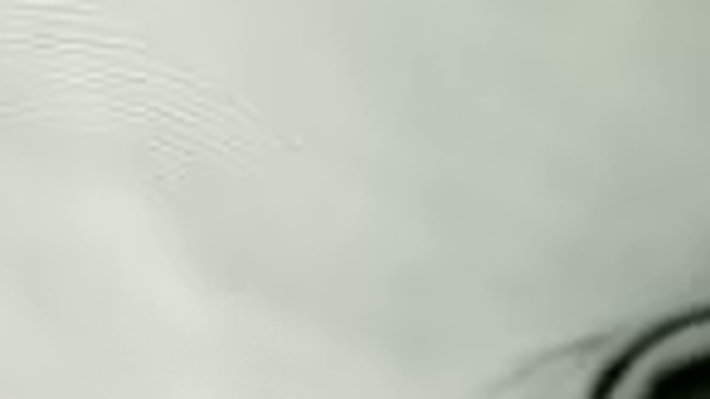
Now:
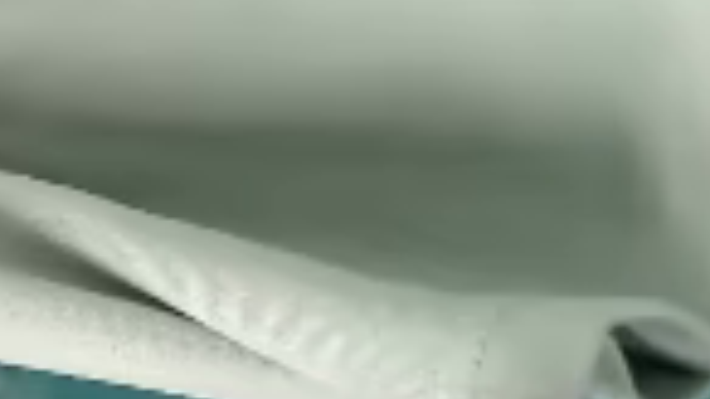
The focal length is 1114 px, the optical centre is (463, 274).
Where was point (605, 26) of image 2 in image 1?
out of view
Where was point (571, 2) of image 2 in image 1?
out of view
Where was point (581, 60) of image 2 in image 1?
out of view
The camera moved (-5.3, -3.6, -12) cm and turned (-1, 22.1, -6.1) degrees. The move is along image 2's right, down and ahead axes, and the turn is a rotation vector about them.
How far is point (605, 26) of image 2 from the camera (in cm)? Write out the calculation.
Match in image 1: out of view, so can't triangulate
Estimated depth ≈ 22.3 cm
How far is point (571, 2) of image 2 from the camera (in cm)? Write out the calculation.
Match in image 1: out of view, so can't triangulate
Estimated depth ≈ 22.2 cm
